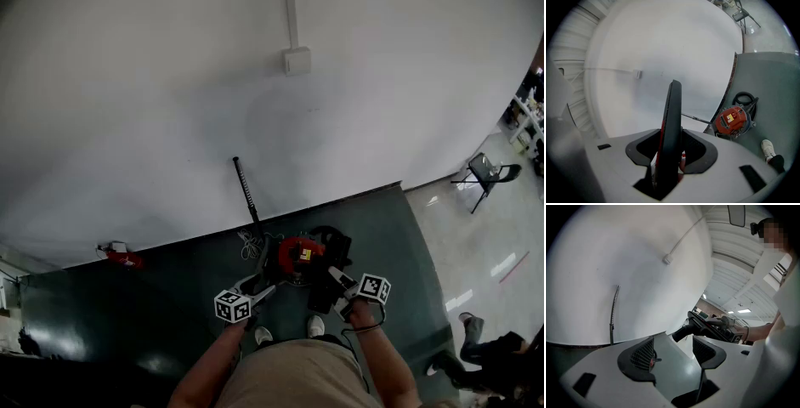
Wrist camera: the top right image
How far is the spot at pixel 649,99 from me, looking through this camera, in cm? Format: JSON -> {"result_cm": 68.1}
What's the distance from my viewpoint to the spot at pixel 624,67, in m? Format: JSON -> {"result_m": 0.507}
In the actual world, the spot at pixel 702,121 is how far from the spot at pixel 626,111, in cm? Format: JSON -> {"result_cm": 103.8}
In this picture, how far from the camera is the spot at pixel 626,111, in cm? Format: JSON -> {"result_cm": 70.9}
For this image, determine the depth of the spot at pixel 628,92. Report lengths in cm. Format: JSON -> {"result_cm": 61.9}
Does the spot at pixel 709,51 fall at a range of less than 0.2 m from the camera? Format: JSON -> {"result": false}
